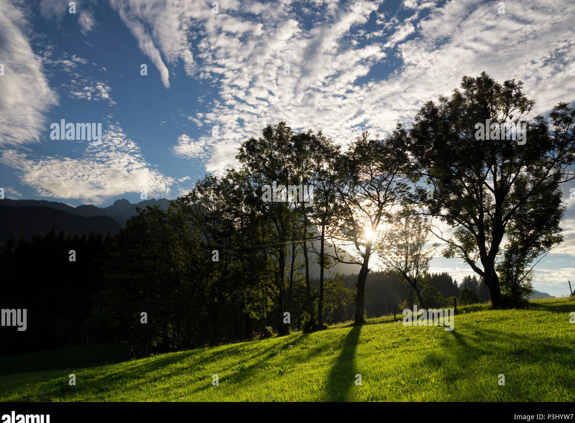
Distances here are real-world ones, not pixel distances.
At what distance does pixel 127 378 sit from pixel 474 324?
21453mm

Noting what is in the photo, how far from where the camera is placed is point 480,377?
7.39 metres

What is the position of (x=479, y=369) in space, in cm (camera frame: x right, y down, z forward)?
(564, 463, 814)

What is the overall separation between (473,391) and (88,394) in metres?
15.1

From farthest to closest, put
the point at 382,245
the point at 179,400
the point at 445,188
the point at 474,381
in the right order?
the point at 382,245
the point at 445,188
the point at 179,400
the point at 474,381

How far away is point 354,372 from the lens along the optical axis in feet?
33.3

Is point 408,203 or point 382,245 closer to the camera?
point 408,203

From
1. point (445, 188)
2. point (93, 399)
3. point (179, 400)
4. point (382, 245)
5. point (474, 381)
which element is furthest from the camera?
point (382, 245)

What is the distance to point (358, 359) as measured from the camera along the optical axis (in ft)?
41.3

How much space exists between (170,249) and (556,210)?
167 feet

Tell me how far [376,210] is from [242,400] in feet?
99.0

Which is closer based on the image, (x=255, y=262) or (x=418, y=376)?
(x=418, y=376)

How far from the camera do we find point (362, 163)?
113ft

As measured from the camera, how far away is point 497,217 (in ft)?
95.0

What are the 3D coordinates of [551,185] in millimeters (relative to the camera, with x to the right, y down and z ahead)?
(26189, -2586, 27839)

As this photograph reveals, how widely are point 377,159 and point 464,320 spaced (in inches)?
735

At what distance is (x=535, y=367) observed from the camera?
24.5ft

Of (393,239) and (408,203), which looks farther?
(393,239)

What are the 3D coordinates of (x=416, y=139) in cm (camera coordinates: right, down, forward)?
(1324, -734, 2895)

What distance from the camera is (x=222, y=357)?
19127mm

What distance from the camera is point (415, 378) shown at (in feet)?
27.0

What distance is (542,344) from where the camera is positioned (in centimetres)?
1015

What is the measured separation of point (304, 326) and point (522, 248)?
3233 centimetres
